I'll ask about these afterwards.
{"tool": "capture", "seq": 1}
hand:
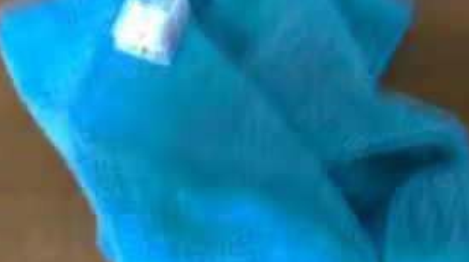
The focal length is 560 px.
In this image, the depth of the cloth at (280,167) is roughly 181 mm.
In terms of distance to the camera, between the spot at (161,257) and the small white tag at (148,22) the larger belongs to the small white tag at (148,22).
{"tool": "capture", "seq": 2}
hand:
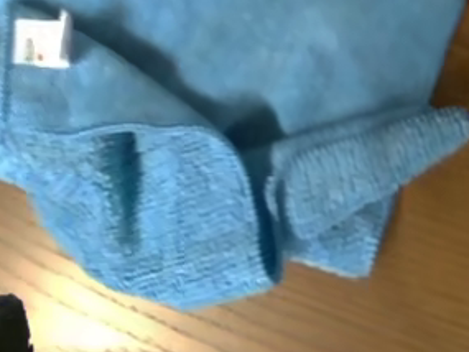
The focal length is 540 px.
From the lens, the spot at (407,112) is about 237 mm away.
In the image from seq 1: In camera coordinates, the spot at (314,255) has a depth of 170 mm.
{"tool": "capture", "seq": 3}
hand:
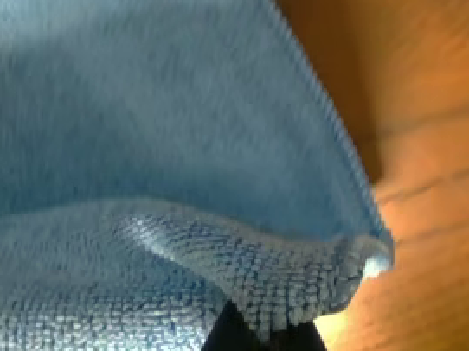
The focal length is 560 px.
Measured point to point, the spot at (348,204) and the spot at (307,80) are 41 mm apart.
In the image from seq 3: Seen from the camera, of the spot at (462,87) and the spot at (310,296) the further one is the spot at (462,87).
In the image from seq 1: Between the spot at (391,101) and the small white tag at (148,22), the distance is 89 mm.
